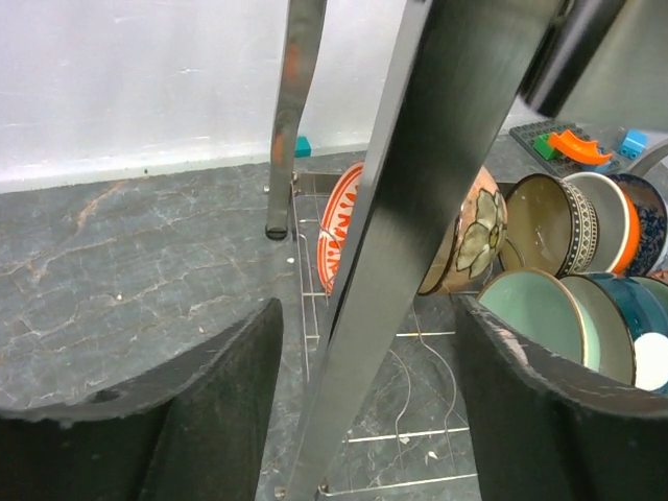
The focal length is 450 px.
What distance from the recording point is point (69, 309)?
403 mm

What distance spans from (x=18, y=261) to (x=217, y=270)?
0.562 ft

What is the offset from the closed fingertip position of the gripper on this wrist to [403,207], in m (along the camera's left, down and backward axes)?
(-0.003, -0.028, 0.056)

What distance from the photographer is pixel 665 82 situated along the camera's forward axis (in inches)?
2.62

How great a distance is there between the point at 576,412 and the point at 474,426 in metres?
0.064

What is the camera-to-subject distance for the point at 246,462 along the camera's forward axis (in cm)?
10.5

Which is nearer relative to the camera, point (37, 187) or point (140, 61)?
point (140, 61)

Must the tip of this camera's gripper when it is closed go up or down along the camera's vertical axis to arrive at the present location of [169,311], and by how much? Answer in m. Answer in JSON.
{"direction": "down", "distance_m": 0.035}

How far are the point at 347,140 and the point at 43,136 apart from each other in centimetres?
33.4

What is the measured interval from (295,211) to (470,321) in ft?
1.320

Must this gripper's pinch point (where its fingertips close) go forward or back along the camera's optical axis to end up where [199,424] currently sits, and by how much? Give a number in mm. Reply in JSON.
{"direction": "back", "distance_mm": 71}

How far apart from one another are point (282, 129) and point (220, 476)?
0.305m

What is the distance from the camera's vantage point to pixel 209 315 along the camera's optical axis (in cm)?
41.6

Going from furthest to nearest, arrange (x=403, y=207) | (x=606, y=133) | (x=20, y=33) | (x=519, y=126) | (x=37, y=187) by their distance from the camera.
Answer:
(x=606, y=133) > (x=519, y=126) > (x=37, y=187) > (x=20, y=33) > (x=403, y=207)

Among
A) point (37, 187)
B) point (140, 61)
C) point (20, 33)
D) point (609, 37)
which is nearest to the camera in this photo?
point (609, 37)

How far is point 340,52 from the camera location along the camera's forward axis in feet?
1.667

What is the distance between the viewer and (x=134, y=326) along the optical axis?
40.1cm

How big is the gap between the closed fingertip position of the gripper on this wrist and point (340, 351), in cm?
1.9

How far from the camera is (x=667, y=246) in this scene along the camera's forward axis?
0.361 meters

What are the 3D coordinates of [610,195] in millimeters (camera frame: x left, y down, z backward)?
(-246, -49, -380)

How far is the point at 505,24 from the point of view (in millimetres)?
66

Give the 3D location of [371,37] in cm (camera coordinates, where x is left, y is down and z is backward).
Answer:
(-4.2, -24.0, -50.5)

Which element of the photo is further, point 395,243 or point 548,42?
point 395,243

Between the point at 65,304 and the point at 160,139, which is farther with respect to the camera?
the point at 160,139

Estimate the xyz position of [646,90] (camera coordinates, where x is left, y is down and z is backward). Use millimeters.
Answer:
(-50, -26, -67)

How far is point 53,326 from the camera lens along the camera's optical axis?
0.392 meters

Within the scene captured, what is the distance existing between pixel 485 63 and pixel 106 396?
82mm
